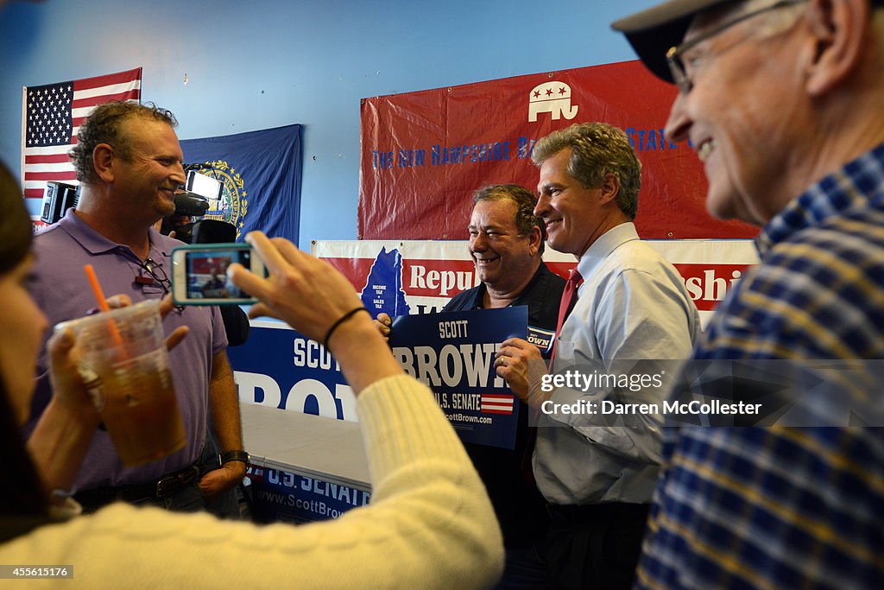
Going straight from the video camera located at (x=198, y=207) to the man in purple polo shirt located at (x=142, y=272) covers 2.7 ft.
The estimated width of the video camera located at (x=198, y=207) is 0.7 ft.
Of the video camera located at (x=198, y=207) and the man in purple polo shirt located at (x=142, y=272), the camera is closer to the man in purple polo shirt.
